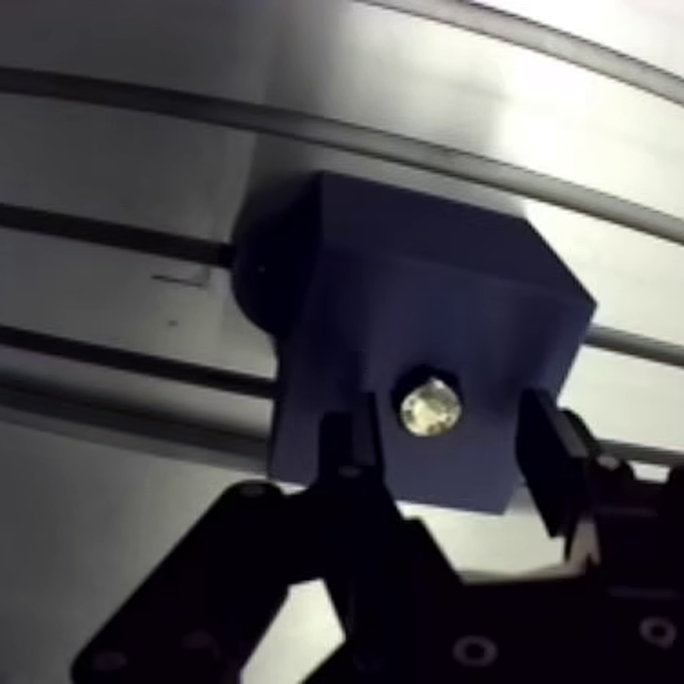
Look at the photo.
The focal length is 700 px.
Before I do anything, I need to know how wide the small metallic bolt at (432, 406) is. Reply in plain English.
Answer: 16 millimetres
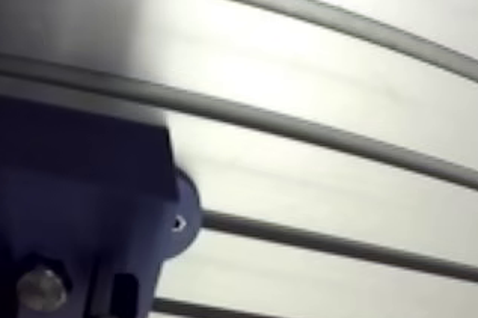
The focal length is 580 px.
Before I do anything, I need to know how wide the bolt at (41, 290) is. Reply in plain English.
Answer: 16 millimetres
